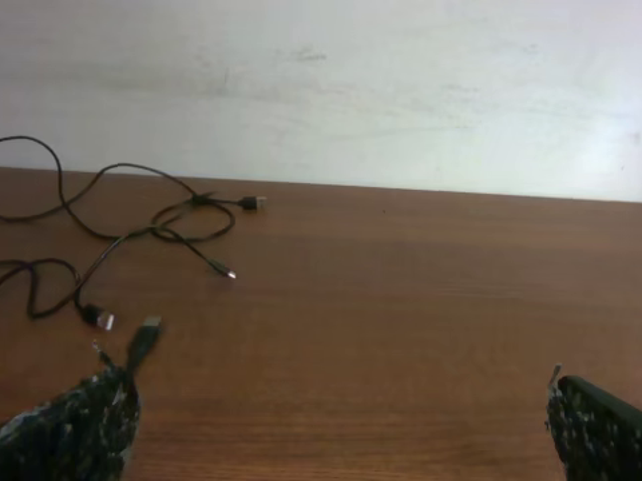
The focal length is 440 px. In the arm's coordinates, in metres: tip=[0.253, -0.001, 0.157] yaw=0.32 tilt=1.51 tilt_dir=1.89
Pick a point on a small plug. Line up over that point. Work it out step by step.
Small plug: pixel (99, 318)
Going straight down, the gripper lands: below the picture
Gap right in the picture ~ -0.197 m
Gap up in the picture ~ 0.204 m
Picture right, in the arm's axes = (cos(yaw), sin(yaw)) = (cos(0.32), sin(0.32)) = (0.949, 0.315)
Picture up, in the arm's axes = (-sin(yaw), cos(yaw)) = (-0.315, 0.949)
Move = gap right * picture right + gap up * picture up = -0.197 * (0.949, 0.315) + 0.204 * (-0.315, 0.949) = (-0.251, 0.132) m
Goal = tip + move = (0.253, -0.001) + (-0.251, 0.132) = (0.002, 0.131) m
Distance to move = sqrt((-0.251)**2 + 0.132**2) = 0.284 m
Lined up to begin with (within 0.02 m)? 0.284 >= 0.02, so no
